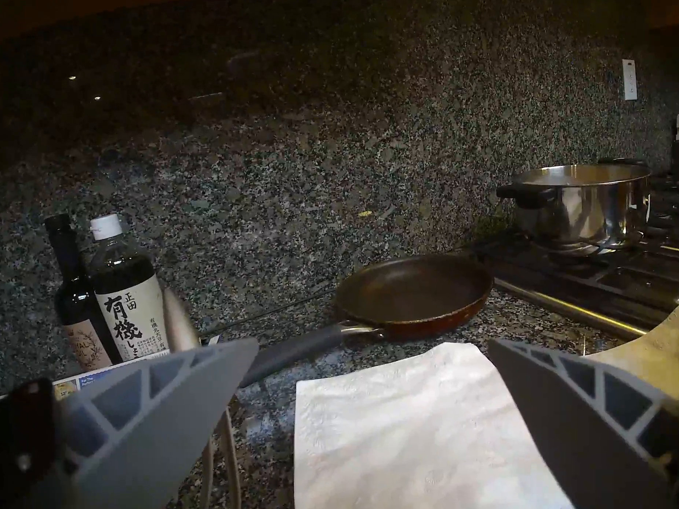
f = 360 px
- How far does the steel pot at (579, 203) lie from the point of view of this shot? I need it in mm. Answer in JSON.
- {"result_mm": 466}
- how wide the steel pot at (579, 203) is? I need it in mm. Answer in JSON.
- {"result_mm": 191}
